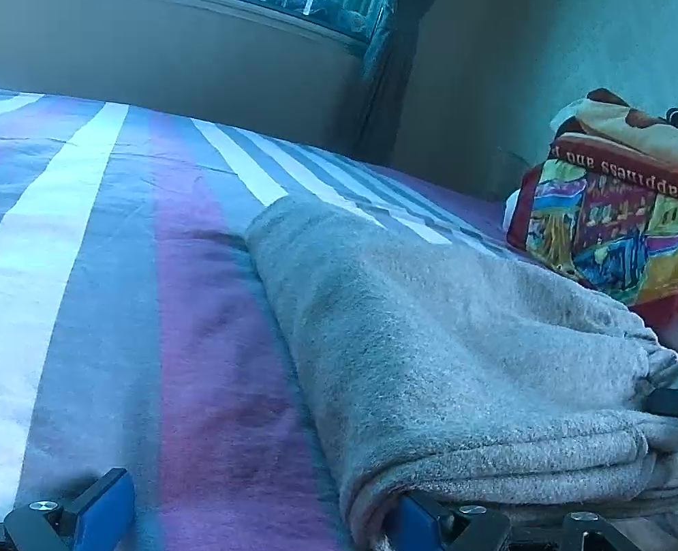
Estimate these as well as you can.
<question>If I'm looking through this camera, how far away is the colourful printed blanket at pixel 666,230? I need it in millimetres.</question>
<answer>716 millimetres</answer>
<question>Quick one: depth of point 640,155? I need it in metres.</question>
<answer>0.790 metres</answer>
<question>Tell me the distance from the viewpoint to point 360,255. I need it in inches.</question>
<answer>8.5 inches</answer>
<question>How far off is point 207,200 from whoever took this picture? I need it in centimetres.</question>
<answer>43.3 centimetres</answer>
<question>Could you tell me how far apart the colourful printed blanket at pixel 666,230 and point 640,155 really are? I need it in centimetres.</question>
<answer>15.8 centimetres</answer>
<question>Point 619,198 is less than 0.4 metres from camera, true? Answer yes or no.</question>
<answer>no</answer>
